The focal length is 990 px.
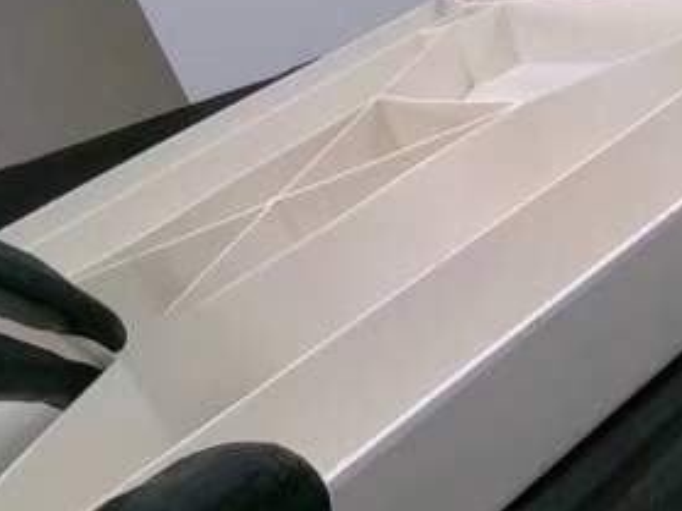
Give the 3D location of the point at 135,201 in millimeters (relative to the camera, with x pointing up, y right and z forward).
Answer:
(21, -84, 435)

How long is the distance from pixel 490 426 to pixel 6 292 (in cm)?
15.7

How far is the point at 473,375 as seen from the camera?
0.599ft

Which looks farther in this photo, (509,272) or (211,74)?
(211,74)

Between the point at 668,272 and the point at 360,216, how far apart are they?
0.324 ft

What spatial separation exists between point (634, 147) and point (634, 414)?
0.07 metres

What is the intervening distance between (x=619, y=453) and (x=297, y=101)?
29.7 cm

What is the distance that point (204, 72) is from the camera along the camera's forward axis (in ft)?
2.61

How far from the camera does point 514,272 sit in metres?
0.22

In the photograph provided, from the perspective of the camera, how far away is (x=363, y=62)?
1.539 ft

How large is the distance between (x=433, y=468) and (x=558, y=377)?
3.3 centimetres

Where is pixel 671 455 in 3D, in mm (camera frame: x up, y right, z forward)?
(-39, 65, 185)

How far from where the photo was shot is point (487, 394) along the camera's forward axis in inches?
7.31

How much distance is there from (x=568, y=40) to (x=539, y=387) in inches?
11.52

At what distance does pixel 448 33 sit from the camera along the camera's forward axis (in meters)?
0.48

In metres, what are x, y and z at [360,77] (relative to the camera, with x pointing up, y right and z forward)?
(0.081, 0.011, 0.467)

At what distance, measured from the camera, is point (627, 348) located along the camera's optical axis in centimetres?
20.2

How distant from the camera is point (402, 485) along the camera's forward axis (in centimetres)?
17.9

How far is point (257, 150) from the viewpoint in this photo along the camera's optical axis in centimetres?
44.6
